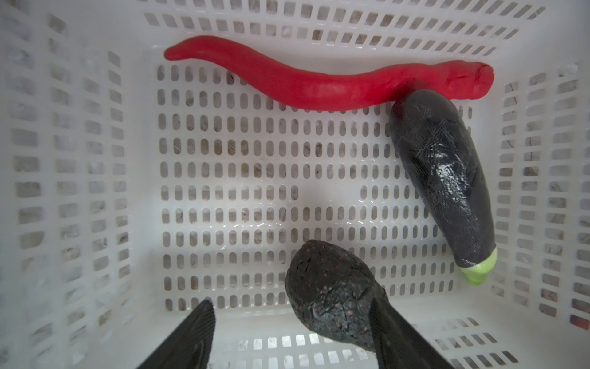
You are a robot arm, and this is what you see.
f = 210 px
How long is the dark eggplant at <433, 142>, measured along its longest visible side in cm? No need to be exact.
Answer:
14 cm.
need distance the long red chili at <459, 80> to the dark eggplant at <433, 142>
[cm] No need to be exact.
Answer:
7 cm.
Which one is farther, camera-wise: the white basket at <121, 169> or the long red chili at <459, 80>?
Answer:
The long red chili.
